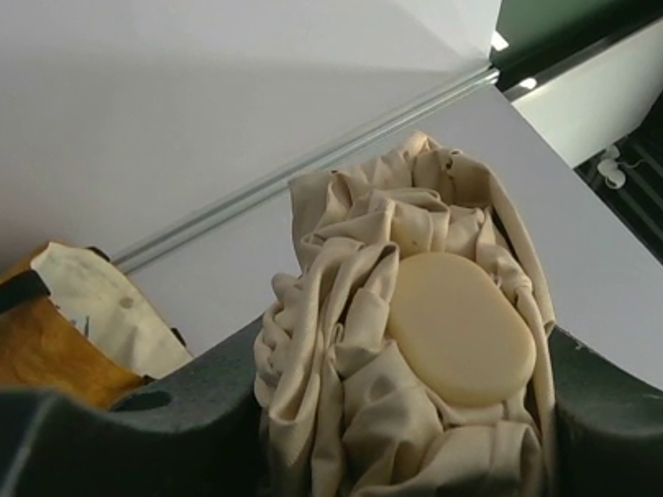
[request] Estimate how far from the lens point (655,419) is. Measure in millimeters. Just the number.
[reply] 62
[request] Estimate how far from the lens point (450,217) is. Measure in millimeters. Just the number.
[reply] 103
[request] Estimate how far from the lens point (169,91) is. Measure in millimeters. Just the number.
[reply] 758
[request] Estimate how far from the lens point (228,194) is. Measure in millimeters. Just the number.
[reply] 996
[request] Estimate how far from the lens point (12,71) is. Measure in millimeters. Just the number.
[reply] 634
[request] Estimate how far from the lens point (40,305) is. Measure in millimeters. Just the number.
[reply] 642
